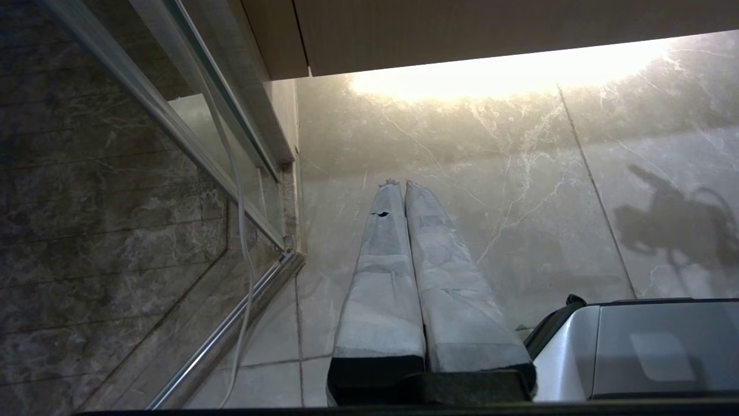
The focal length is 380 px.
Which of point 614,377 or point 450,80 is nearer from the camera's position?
point 614,377

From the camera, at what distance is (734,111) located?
29.79 inches

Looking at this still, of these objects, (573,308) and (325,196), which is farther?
(325,196)

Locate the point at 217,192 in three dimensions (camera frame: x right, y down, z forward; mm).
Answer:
(-285, -44, 696)

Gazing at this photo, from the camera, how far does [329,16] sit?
463mm

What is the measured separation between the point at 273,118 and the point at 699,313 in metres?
0.585

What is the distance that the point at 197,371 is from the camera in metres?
0.574

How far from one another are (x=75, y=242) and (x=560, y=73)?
39.93 inches

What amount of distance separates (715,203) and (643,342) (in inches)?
19.40

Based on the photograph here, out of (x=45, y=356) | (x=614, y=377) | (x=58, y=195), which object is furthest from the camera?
(x=58, y=195)

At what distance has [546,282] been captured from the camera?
0.646 m

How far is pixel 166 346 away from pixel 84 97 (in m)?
0.563

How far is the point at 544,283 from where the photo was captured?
2.118 feet

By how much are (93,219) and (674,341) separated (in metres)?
0.883

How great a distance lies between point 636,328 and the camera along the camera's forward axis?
392 mm

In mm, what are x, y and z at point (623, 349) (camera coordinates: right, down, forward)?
(267, 141, 386)

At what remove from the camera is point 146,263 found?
2.093 feet

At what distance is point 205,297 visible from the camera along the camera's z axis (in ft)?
2.021

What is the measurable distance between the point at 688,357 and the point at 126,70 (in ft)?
1.853

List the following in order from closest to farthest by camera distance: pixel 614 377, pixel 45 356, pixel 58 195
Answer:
pixel 614 377 < pixel 45 356 < pixel 58 195

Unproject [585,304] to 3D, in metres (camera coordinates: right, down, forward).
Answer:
(0.228, 0.094, 0.390)

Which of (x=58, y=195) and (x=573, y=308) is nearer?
(x=573, y=308)

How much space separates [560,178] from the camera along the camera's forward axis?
28.10 inches
